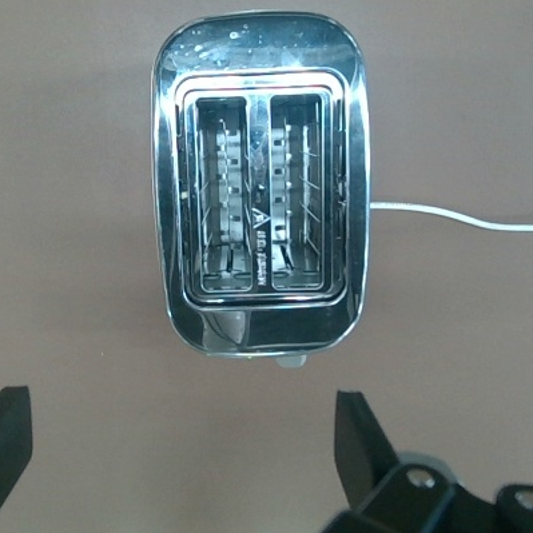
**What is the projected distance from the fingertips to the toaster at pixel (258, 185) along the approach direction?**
212 mm

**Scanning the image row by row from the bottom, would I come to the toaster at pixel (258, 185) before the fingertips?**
No

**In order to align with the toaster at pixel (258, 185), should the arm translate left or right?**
Right

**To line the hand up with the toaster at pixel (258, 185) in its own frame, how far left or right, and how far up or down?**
Right 38 mm / up 57 mm

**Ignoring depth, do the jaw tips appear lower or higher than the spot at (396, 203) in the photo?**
Lower

